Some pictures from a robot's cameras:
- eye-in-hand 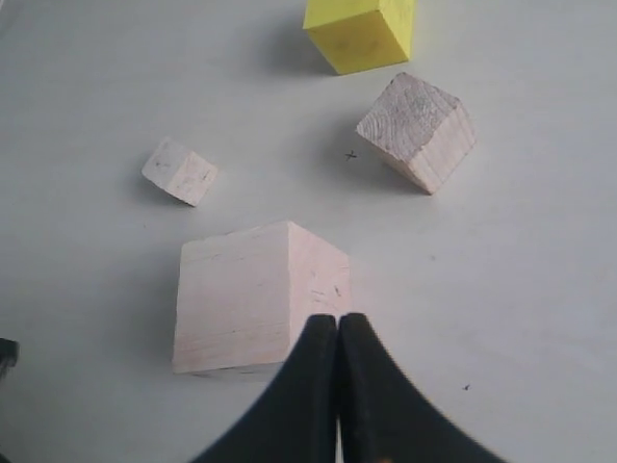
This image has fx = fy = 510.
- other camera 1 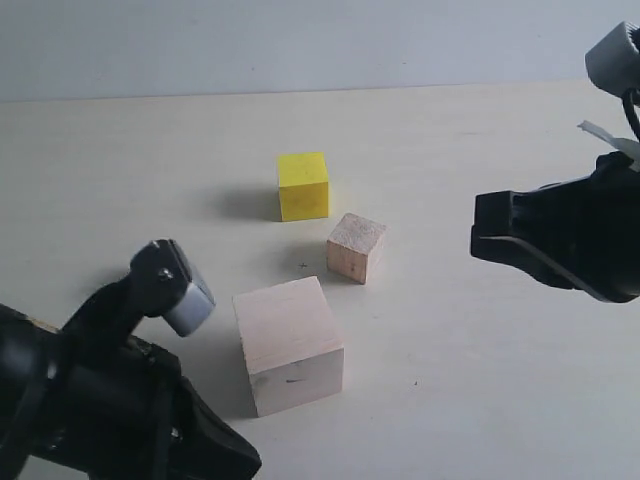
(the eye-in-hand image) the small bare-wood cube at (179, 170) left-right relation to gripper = Left.
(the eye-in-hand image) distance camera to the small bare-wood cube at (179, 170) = 16 inches.
